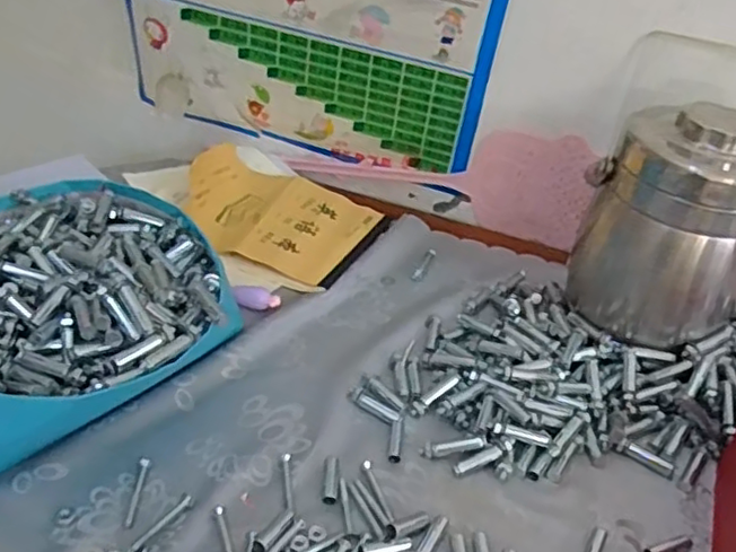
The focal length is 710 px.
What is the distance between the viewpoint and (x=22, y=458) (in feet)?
1.731

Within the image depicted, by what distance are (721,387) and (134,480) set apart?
506 mm

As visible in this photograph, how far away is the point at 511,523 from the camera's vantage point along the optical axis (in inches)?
21.08

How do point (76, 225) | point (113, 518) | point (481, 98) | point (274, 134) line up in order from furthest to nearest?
point (274, 134)
point (481, 98)
point (76, 225)
point (113, 518)

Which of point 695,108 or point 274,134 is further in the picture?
point 274,134

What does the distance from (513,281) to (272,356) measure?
29.1 cm

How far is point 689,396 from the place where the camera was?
636 millimetres

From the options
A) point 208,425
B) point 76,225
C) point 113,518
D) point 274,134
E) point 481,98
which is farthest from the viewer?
point 274,134

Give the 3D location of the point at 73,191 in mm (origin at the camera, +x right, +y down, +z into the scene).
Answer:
(-299, -84, 720)

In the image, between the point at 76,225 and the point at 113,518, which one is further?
the point at 76,225

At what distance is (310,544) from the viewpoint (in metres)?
0.497

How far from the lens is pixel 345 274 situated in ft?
2.521

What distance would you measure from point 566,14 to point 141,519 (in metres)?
0.626

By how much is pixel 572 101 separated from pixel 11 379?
619mm

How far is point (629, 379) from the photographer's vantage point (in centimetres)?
64.7

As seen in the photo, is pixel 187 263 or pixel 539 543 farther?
pixel 187 263

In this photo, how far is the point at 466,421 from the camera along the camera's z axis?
606 millimetres

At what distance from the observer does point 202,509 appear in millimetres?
513

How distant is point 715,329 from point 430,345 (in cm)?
27.1

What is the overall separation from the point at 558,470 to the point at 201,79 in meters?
0.657

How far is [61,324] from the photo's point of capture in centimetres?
53.5

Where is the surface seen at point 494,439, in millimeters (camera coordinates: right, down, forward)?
(105, 136, 577)

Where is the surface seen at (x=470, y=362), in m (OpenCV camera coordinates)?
(0.096, 0.083, 0.660)
